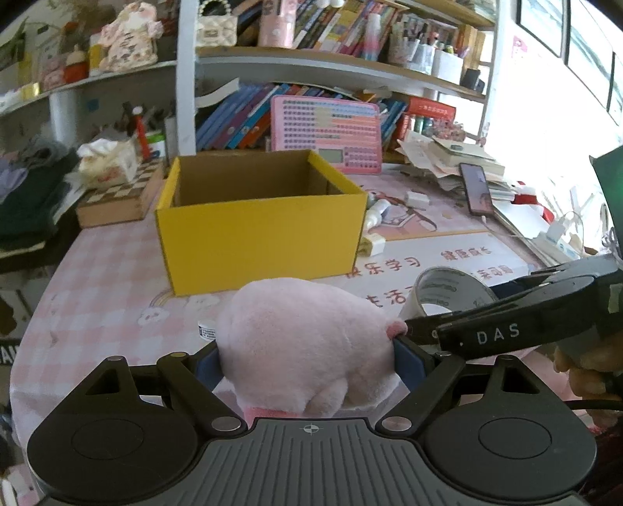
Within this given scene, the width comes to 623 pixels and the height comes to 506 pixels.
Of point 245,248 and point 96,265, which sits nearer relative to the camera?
point 245,248

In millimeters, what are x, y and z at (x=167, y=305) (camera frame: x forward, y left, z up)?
(319, 175, -44)

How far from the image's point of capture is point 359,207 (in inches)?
13.42

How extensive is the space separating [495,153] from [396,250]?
1285mm

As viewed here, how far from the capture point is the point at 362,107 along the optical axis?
74.0 cm

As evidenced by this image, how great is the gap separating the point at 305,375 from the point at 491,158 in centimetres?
90.3

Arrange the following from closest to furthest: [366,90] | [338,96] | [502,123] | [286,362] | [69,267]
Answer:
[286,362]
[69,267]
[338,96]
[366,90]
[502,123]

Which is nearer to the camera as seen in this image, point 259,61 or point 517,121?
point 259,61

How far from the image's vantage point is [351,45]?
0.647 metres

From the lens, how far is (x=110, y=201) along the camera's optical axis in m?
0.436

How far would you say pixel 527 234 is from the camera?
579 mm

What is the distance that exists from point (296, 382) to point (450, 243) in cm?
49.4

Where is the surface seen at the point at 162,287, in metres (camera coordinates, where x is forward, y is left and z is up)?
(0.343, 0.195, -0.024)

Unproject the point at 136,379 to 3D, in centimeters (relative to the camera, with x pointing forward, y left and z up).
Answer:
(8.2, 6.1, -3.8)

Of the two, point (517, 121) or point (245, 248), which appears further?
point (517, 121)

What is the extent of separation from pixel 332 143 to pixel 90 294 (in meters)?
0.674

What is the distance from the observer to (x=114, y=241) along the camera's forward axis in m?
0.415

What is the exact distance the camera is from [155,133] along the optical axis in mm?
653

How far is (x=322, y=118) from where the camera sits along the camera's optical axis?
2.345ft

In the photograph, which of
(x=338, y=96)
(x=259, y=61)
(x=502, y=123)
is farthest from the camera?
(x=502, y=123)

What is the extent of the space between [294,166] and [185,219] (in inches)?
10.81

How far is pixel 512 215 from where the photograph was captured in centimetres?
66.2

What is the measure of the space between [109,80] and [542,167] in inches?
85.51
